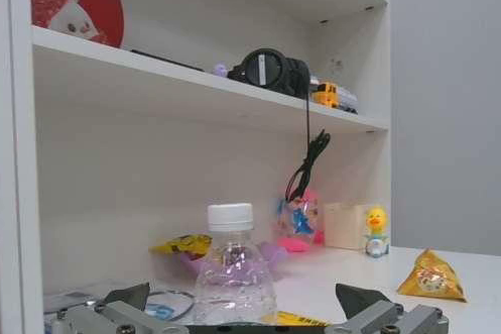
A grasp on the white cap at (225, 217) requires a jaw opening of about 1.9 cm.
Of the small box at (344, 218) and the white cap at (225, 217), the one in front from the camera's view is the white cap.
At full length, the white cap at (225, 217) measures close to 3.1 cm.
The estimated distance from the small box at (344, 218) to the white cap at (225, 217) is 86.1 cm.
